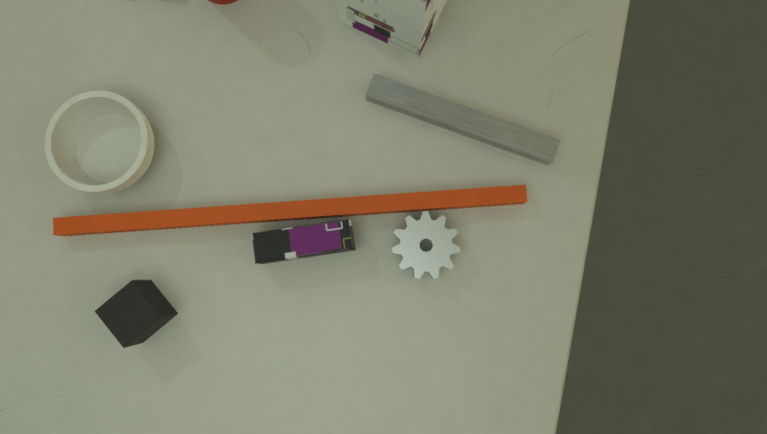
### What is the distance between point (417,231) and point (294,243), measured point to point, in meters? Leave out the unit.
0.072

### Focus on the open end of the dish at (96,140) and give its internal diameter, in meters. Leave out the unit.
0.053

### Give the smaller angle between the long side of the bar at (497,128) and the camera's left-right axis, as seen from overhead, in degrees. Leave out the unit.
20

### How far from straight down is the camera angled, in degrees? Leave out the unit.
6

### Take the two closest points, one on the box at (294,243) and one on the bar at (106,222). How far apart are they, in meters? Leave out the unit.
0.004

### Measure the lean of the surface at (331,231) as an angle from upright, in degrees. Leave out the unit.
90

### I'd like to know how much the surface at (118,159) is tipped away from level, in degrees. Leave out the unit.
0

